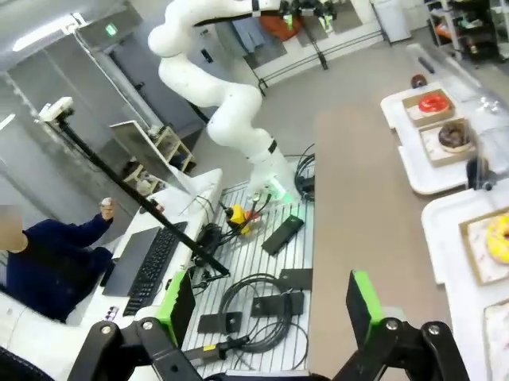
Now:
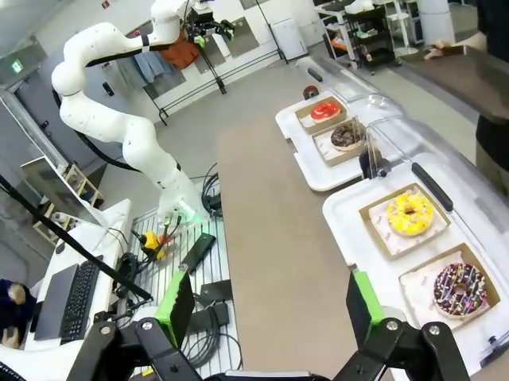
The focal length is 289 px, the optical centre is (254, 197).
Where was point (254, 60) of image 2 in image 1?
[357, 39]
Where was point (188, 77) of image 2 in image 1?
[289, 49]
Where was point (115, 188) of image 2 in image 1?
[209, 154]
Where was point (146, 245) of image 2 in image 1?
[232, 219]
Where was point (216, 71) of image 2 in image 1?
[318, 46]
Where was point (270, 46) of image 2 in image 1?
[373, 26]
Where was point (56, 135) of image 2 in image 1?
[152, 96]
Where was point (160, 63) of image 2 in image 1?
[260, 33]
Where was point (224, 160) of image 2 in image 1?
[323, 143]
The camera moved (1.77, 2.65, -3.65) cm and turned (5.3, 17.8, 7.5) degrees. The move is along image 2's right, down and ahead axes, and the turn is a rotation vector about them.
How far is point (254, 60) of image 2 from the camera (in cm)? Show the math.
Match in image 1: (357, 39)
Lens distortion: too large to triangulate
Depth: about 402.9 cm
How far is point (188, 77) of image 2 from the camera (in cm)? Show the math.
Match in image 1: (289, 49)
Lens distortion: too large to triangulate
Depth: about 404.1 cm
